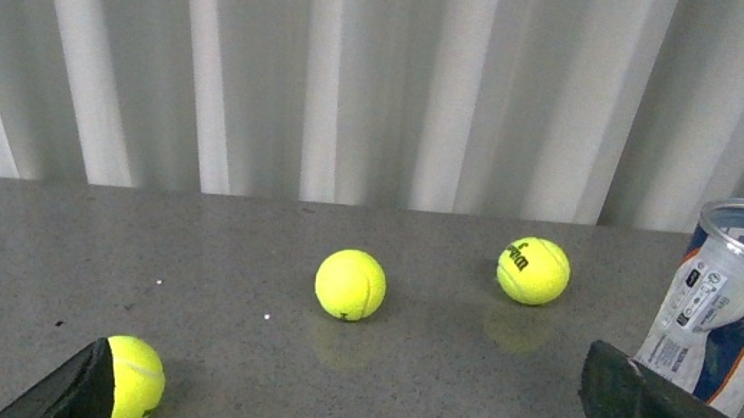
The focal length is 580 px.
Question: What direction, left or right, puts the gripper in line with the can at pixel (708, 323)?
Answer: right

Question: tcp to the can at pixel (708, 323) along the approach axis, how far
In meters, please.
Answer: 0.178 m

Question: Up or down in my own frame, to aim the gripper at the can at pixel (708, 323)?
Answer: down

